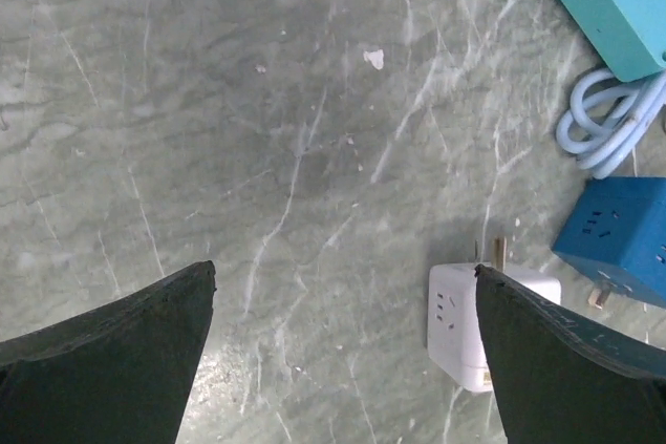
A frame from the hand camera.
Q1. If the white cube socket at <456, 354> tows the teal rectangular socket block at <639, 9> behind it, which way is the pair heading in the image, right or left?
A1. left

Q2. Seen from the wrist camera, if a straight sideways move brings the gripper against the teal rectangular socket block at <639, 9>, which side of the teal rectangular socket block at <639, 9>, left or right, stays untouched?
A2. right

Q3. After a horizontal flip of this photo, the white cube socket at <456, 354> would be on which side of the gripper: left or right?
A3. left

